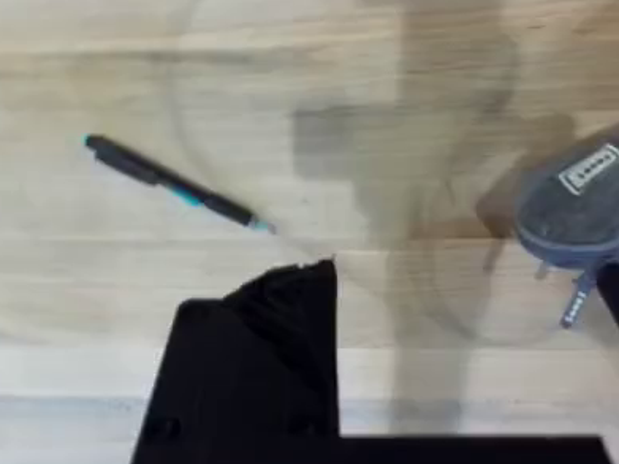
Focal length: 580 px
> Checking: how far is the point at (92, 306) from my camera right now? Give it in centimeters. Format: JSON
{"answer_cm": 47}
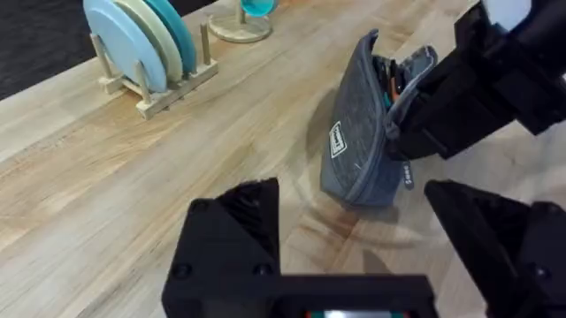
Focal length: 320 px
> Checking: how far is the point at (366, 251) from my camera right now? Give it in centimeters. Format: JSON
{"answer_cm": 30}
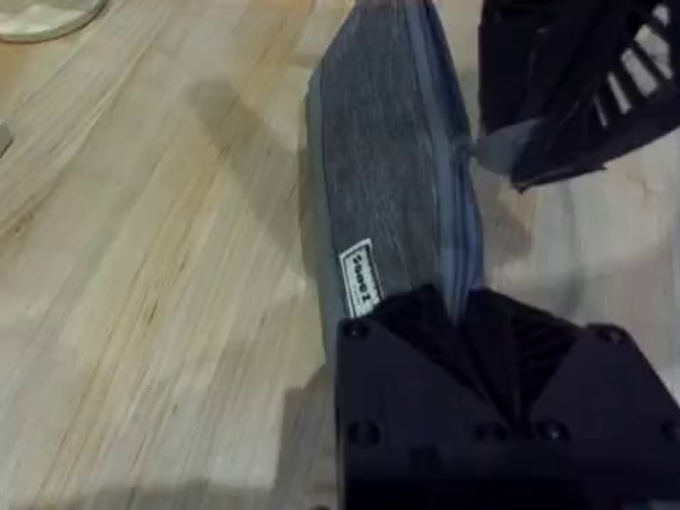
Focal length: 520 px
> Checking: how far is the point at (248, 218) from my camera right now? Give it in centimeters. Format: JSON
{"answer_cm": 29}
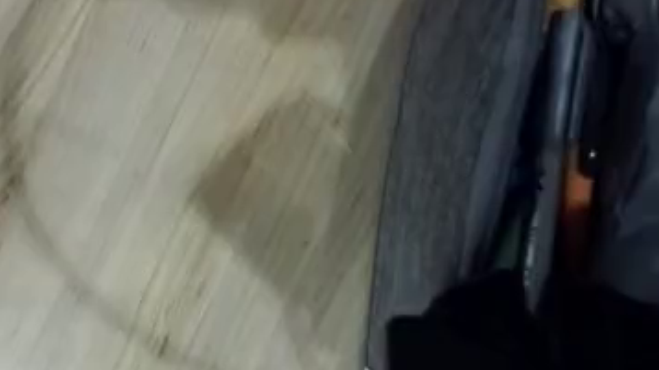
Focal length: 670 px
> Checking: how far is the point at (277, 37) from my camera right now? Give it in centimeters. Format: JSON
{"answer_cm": 27}
